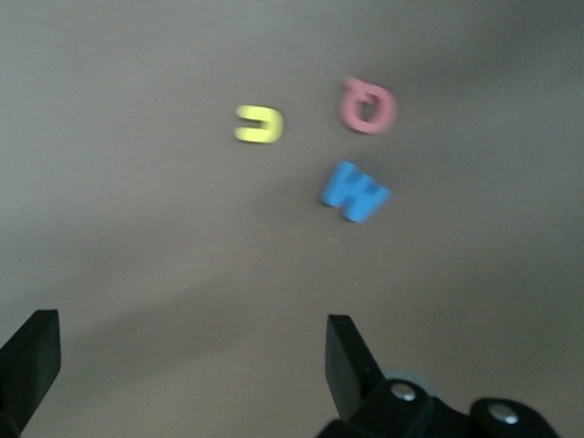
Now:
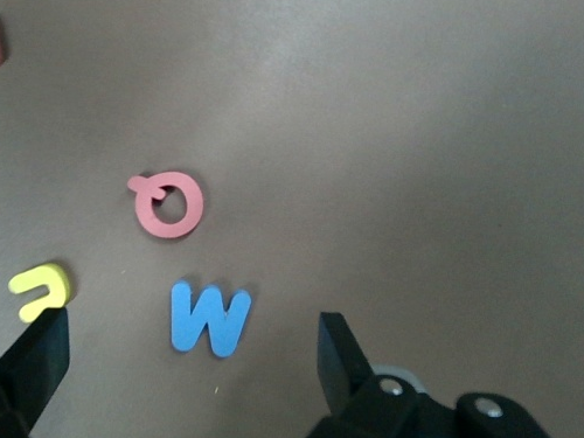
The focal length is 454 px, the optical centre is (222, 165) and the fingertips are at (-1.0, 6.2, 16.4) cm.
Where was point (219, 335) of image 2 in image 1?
[358, 207]
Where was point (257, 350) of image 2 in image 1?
[378, 228]
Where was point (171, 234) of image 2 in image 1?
[357, 127]
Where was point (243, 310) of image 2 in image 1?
[383, 200]
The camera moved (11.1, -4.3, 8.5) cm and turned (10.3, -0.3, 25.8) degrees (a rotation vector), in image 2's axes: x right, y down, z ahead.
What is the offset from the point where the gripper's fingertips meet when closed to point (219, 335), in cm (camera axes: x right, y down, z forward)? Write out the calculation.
Match in image 1: (358, 207)
Lens distortion: small
Corrected for the turn = (358, 207) rotated by (-10.3, 0.3, -25.8) degrees = (386, 222)
Shift in x = 386 − 219 = 167 px
Pixels from centre = 386 − 222 = 164 px
Depth = (focal length × move right − pixels from centre × move ahead) / shift = (454 × 11.1 − 164 × 8.5) / 167 = (5039.4 − 1394) / 167 = 3645.4 / 167 = 21.8 cm
Right of the camera = (x − centre x) × depth / focal length = (219 − 222) × 21.8 / 454 = -0.1 cm
Down from the camera = (y − centre y) × depth / focal length = (335 − 165) × 21.8 / 454 = 8.2 cm
From the fingertips = (right, down, depth) − fingertips = (-0.1, 8.2, 21.8) − (-1.0, 6.2, 16.4) = (0.9, 2.0, 5.4) cm
Would closing now pinch that exact spot? no
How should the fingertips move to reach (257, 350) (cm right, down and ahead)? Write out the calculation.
Match in image 1: (378, 228)
Lens distortion: small
Corrected for the turn = (378, 228) rotated by (-10.3, 0.3, -25.8) degrees = (415, 233)
Shift in x = 415 − 257 = 158 px
Pixels from centre = 415 − 222 = 193 px
Depth = (focal length × move right − pixels from centre × move ahead) / shift = (454 × 11.1 − 193 × 8.5) / 158 = (5039.4 − 1640.5) / 158 = 3398.9 / 158 = 21.5 cm
Right of the camera = (x − centre x) × depth / focal length = (257 − 222) × 21.5 / 454 = 1.7 cm
Down from the camera = (y − centre y) × depth / focal length = (350 − 165) × 21.5 / 454 = 8.8 cm
From the fingertips = (right, down, depth) − fingertips = (1.7, 8.8, 21.5) − (-1.0, 6.2, 16.4) = (2.7, 2.6, 5.1) cm
Would closing now pinch that exact spot? no
